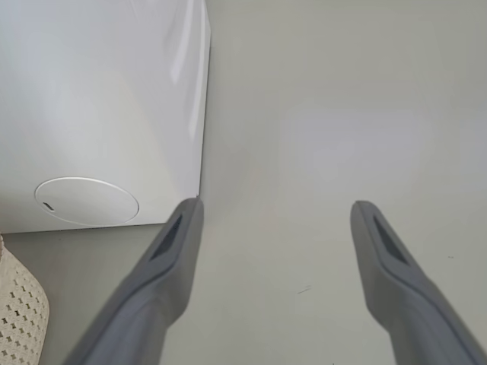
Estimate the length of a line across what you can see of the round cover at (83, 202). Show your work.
True span ≈ 10.6 cm
Endpoints: (38, 202), (138, 202)
Span in pixels = 138 - 38 = 100 px
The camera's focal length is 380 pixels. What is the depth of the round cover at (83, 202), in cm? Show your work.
Distance from the camera = focal length × true span / span in pixels = 380 × 10.6 / 100 = 40.3 cm
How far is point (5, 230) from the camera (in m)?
0.451
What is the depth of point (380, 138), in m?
0.543
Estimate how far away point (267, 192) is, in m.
0.497
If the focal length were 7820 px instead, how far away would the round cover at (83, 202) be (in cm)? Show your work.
Distance from the camera = focal length × true span / span in pixels = 7820 × 10.6 / 100 = 828.9 cm
